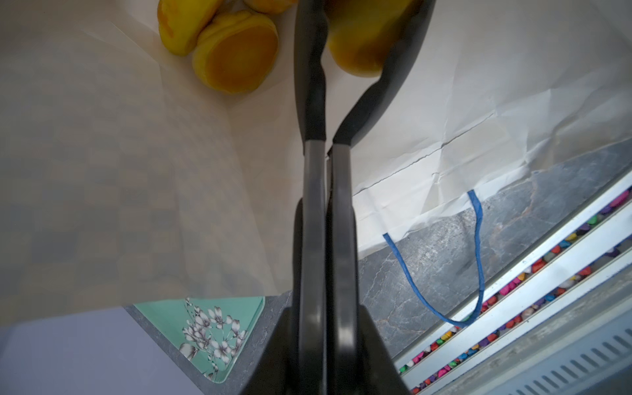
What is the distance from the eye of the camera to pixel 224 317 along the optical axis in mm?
415

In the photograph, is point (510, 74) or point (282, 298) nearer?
point (510, 74)

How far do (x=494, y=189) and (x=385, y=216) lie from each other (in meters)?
0.108

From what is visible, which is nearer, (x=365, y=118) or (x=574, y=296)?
(x=365, y=118)

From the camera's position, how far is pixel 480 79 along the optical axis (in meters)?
0.200

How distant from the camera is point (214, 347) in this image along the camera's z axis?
17.88 inches

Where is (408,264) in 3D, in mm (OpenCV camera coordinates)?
(105, 79, 267)

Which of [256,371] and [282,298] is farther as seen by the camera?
[282,298]

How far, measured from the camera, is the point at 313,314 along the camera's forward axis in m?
0.062

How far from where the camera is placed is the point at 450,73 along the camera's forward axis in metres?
0.206

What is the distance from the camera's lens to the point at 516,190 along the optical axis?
0.691 feet

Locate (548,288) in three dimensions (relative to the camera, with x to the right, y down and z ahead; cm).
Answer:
(23.1, 8.8, 22.4)

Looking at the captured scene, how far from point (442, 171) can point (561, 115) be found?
0.317 feet

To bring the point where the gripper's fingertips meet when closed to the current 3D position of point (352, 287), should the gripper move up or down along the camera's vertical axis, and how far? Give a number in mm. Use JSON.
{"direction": "up", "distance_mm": 25}

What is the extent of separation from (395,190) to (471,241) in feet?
0.304

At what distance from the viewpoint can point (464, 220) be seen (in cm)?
23.2

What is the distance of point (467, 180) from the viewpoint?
0.223 metres

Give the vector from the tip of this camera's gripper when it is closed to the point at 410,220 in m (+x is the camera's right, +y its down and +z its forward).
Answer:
(0.104, -0.024, 0.159)

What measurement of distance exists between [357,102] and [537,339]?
31.8cm

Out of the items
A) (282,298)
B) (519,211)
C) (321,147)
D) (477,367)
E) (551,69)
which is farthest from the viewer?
(282,298)

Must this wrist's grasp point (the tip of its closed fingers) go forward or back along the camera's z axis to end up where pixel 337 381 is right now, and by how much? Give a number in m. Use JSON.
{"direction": "back", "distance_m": 0.033}

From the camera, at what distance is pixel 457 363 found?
0.282m

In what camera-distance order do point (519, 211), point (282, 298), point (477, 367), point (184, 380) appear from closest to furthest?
point (519, 211)
point (477, 367)
point (282, 298)
point (184, 380)

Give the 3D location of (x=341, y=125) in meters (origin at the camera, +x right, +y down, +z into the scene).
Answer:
(0.008, -0.025, 0.086)

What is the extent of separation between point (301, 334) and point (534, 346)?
320 millimetres

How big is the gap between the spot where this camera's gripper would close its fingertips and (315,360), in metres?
0.035

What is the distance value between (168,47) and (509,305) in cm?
43.2
